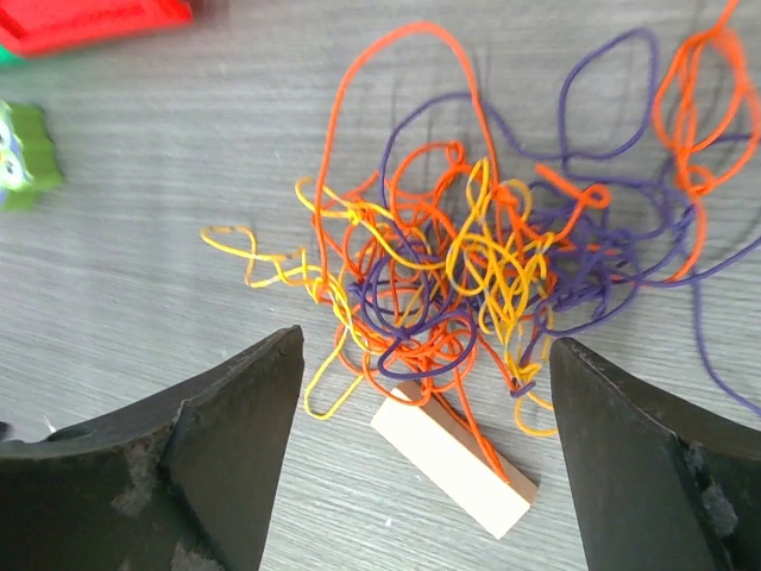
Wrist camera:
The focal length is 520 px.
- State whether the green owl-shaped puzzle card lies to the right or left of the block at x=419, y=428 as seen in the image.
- left
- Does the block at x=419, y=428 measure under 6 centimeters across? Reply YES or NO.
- YES
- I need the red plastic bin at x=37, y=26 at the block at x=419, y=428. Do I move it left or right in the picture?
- right
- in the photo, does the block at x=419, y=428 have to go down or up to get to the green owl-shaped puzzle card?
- up
